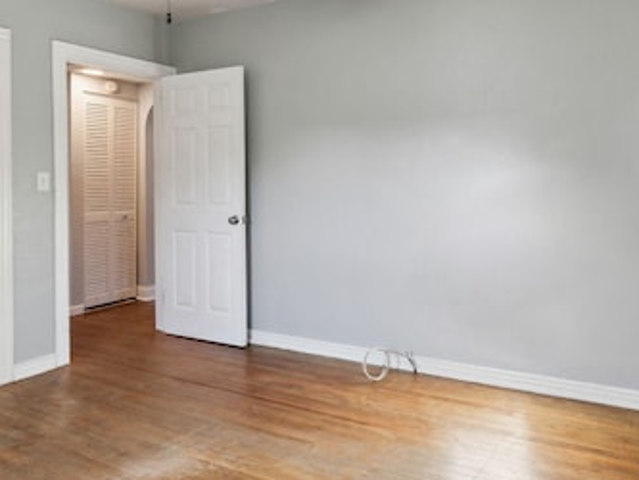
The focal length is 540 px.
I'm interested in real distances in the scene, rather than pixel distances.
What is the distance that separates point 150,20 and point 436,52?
249cm

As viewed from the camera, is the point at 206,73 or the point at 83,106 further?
the point at 83,106

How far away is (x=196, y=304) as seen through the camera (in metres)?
4.39

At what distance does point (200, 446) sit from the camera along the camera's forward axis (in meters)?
2.67

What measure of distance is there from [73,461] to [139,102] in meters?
4.27

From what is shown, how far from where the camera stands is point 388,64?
134 inches

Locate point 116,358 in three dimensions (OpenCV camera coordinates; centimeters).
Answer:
(-141, 81, 404)

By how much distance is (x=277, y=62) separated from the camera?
394cm

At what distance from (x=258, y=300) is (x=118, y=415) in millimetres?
1398

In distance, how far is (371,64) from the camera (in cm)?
349

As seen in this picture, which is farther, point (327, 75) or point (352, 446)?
point (327, 75)

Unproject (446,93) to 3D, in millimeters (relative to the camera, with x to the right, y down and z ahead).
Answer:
(790, -913, 3196)

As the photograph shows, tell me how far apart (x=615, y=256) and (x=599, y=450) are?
0.97 m

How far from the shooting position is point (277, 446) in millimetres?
2634

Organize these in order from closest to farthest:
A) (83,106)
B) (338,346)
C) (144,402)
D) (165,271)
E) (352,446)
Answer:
(352,446) < (144,402) < (338,346) < (165,271) < (83,106)

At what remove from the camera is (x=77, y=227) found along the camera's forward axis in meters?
5.51

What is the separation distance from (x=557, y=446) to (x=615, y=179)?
136 centimetres

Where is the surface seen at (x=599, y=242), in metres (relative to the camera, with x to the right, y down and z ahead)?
(1.51, 0.01, 2.78)

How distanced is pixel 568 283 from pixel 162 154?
325cm

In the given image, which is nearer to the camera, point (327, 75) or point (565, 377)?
point (565, 377)

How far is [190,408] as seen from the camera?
311 centimetres

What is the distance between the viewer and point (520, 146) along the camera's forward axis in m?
2.97

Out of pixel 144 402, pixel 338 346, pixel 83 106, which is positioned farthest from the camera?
pixel 83 106
